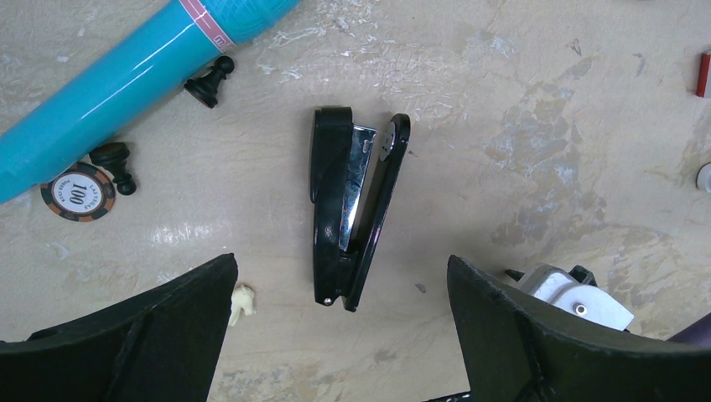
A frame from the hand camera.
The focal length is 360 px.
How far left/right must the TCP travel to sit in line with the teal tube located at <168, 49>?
Left 9.4 centimeters.
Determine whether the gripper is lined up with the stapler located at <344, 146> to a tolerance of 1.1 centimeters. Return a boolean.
False
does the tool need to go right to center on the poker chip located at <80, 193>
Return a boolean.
False
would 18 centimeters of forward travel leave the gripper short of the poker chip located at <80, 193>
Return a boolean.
False
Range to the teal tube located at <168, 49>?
~19.0 centimeters.
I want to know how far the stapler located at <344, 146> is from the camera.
~23.7 centimeters.
